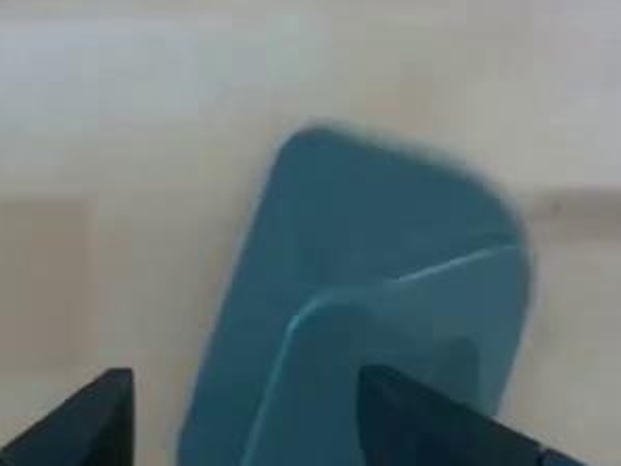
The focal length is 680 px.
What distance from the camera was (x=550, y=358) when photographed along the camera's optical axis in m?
0.15

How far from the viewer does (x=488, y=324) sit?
15.3 cm

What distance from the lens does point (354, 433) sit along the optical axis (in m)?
0.15

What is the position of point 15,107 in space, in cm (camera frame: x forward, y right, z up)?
(15.9, -7.1, 3.1)

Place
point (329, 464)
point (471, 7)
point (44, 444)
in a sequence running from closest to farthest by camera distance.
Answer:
point (44, 444) → point (329, 464) → point (471, 7)

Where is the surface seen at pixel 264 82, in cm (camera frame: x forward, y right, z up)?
(16.2, -1.1, 3.5)

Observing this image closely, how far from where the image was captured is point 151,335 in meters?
0.15

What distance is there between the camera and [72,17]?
0.535ft

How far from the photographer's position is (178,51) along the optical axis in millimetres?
163

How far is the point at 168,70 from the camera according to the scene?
0.531ft

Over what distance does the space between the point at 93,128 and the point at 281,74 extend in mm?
46

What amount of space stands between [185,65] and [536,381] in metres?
0.11

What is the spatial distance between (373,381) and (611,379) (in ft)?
0.24

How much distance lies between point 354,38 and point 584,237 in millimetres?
67

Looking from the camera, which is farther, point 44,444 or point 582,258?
point 582,258

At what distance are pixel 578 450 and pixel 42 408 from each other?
11.8cm

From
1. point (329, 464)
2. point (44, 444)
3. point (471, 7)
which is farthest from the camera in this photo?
point (471, 7)

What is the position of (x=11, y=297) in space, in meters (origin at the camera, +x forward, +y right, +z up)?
(0.152, -0.071, -0.015)

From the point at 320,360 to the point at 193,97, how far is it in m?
0.07

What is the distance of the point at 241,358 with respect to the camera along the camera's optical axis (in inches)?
5.92

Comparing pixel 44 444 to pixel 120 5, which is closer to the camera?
pixel 44 444

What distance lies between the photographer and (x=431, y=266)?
6.08 inches
